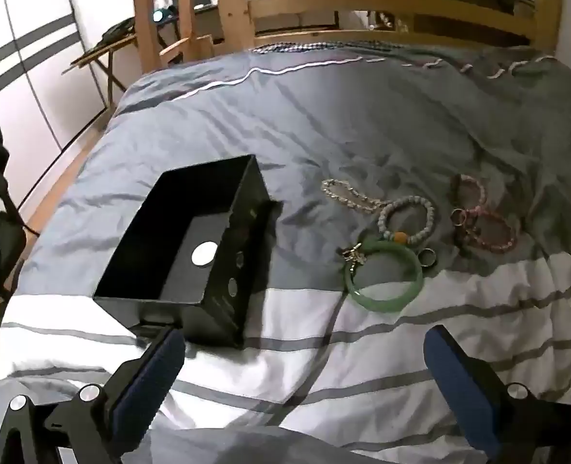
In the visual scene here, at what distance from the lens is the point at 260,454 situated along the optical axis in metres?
0.121

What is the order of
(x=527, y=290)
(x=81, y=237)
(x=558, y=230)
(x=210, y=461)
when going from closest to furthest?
(x=210, y=461) < (x=527, y=290) < (x=558, y=230) < (x=81, y=237)

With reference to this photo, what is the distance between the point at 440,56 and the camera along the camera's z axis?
0.524m

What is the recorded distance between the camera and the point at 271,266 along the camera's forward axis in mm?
263

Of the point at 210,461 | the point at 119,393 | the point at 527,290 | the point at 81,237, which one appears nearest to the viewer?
the point at 119,393

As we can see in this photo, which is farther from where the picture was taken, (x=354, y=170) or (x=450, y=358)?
(x=354, y=170)

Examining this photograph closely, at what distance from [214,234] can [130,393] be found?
257 mm

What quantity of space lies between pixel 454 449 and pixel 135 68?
2675 millimetres

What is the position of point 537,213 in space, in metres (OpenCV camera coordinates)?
(0.301, -0.028, 0.264)

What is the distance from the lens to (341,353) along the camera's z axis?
221 mm

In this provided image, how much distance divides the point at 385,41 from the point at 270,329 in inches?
36.43

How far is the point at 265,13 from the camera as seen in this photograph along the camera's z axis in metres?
0.752

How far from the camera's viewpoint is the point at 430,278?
9.77 inches

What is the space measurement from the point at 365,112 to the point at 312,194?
0.200 meters

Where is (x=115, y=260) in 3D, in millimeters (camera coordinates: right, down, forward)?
(-154, 24, 238)

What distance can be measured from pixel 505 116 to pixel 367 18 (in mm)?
1723

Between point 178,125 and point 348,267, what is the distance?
15.37 inches

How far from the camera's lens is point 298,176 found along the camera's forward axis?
342 mm

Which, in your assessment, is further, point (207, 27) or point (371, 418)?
point (207, 27)

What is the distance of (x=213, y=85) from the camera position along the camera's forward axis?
1.871ft

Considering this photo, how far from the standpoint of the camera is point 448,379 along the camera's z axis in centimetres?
7.7

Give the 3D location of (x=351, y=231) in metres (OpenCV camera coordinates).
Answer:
(0.065, -0.001, 0.289)

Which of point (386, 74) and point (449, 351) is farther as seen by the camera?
point (386, 74)
